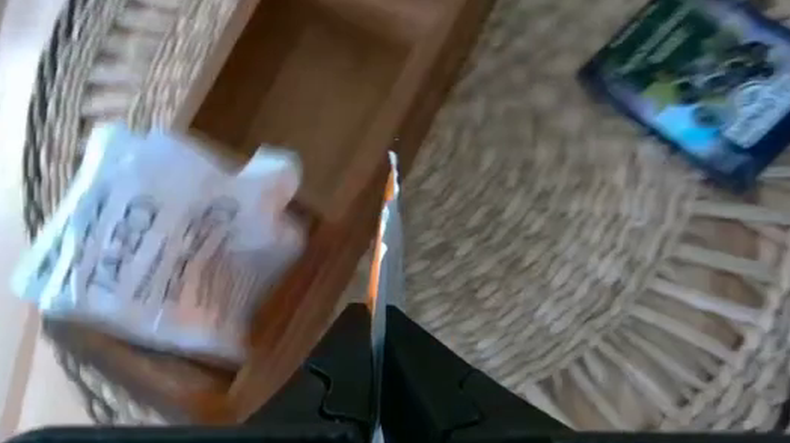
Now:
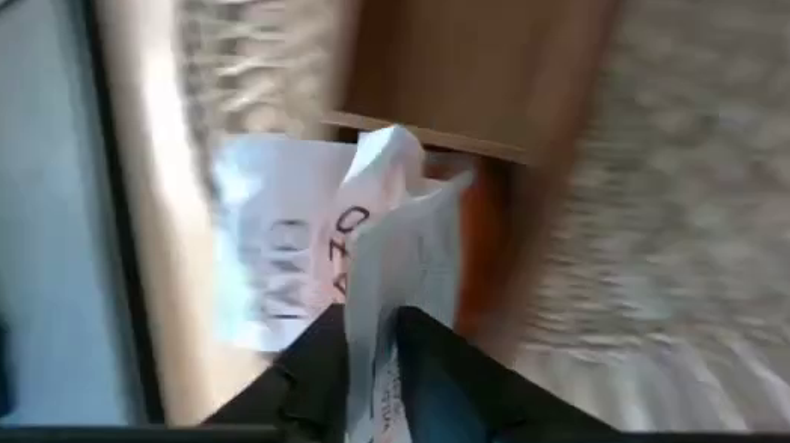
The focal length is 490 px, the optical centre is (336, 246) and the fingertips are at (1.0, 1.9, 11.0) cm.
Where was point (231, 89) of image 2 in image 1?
[87, 95]
